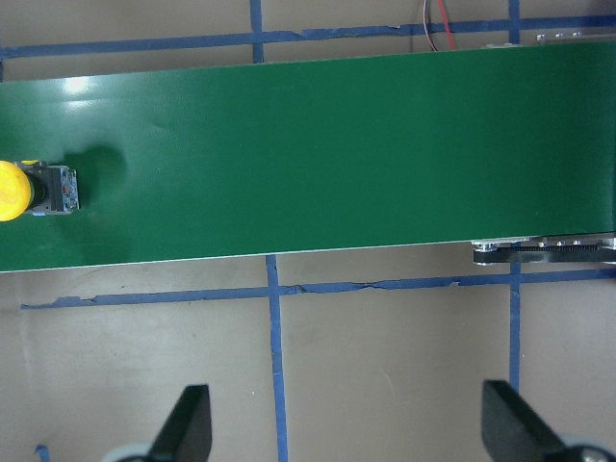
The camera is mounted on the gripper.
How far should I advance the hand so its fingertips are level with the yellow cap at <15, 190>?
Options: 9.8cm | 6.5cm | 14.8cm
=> 14.8cm
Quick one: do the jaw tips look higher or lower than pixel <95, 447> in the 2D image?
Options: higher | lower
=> higher
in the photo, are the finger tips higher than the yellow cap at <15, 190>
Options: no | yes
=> no
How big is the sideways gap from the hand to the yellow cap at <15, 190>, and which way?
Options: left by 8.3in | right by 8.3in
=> left by 8.3in
